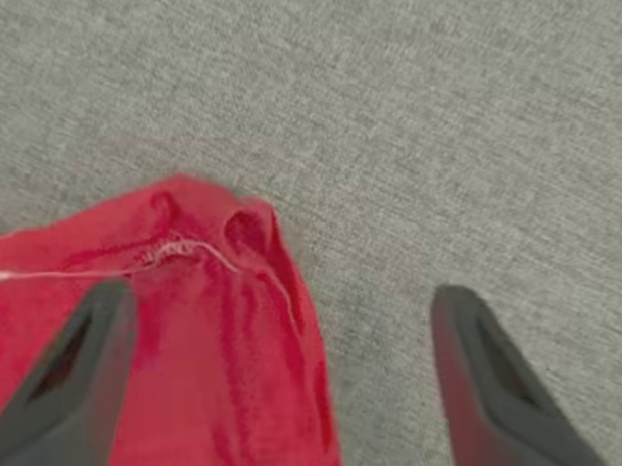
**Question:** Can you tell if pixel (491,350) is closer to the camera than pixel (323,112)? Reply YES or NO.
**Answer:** YES

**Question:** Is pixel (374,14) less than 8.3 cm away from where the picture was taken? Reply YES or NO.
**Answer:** NO

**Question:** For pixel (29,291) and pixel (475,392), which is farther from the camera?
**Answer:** pixel (29,291)

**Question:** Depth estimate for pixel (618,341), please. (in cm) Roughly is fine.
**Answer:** 17

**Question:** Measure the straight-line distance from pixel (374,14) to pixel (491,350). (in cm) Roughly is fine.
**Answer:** 9

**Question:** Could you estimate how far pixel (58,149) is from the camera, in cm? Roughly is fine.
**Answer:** 16

